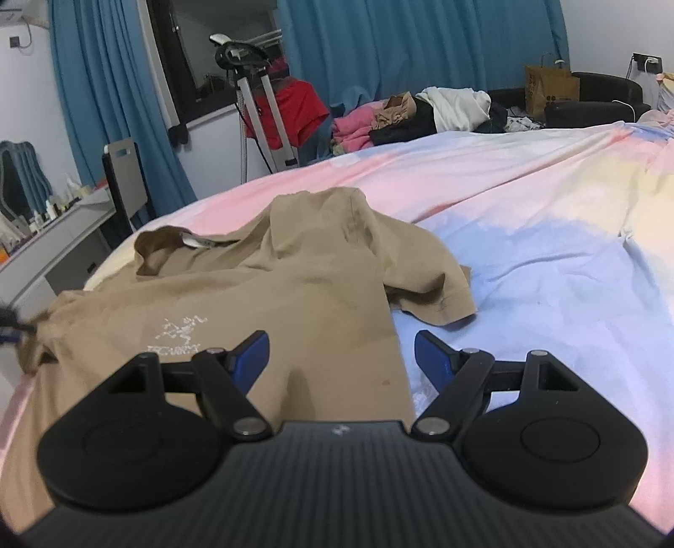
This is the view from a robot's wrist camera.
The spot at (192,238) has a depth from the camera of 41 centimetres.
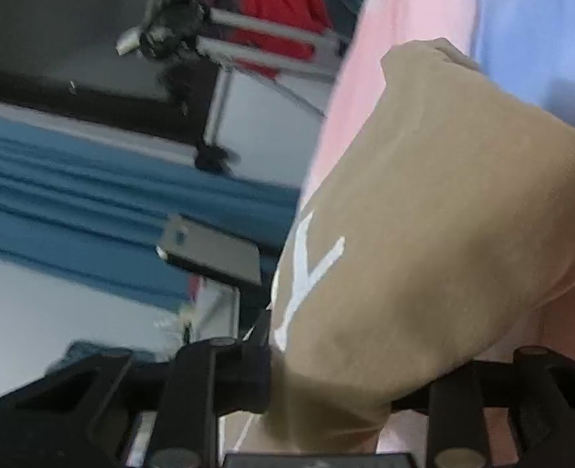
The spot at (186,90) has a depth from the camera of 199 centimetres.
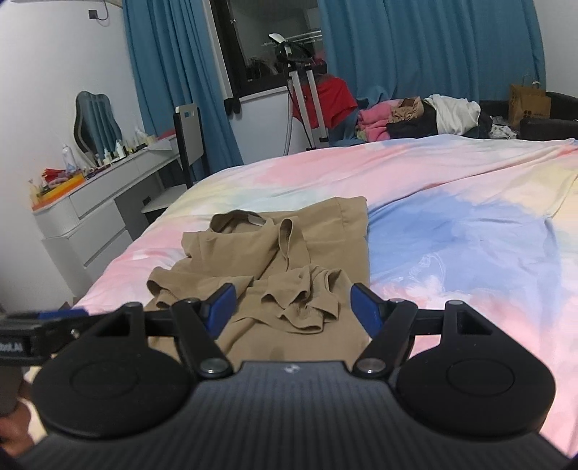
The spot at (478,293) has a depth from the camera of 25 centimetres.
